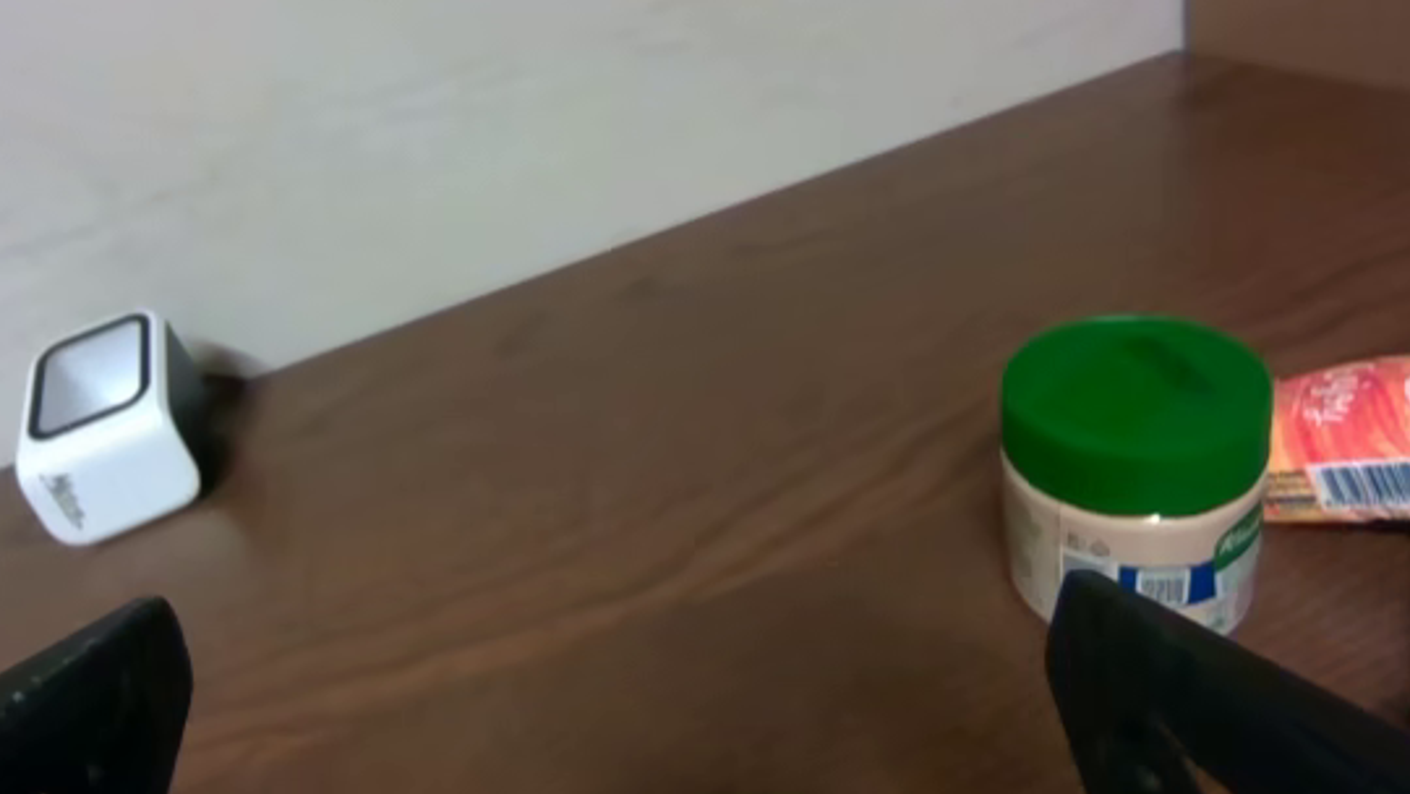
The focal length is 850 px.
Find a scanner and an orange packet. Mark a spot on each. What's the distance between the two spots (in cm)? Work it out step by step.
Scanner: pixel (108, 429), depth ≈ 46.7 cm
Orange packet: pixel (1366, 437), depth ≈ 25.1 cm
Difference across the image ≈ 50.3 cm
Depth difference = 46.7 − 25.1 = 21.6 cm
Straight-line distance = √(difference across the image² + depth difference²) = √(50.3² + 21.6²) = 54.7 cm
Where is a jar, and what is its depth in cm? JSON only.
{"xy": [1137, 468], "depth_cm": 21.6}
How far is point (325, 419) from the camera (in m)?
0.533
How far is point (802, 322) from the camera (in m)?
0.472
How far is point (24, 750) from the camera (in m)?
0.065
